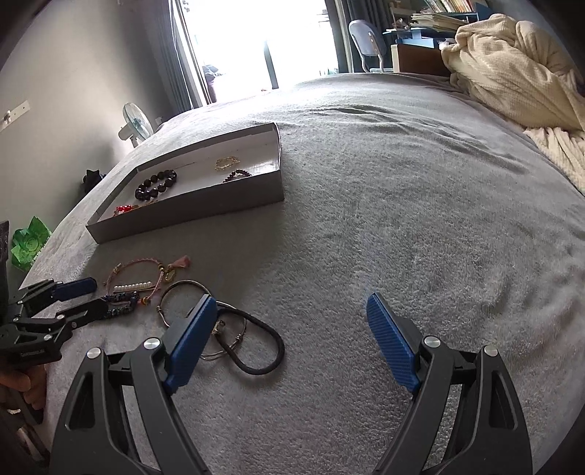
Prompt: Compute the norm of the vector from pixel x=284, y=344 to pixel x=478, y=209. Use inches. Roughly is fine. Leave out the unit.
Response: 9

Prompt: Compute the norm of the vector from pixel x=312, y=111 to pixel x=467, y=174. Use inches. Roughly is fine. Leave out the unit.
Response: 15

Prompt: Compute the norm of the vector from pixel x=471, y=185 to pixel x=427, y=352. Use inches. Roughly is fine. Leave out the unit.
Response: 9

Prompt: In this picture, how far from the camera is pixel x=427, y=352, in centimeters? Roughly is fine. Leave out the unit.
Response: 6

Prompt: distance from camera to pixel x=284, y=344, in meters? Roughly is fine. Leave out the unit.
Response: 0.12

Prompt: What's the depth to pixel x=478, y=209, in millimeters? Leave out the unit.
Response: 168

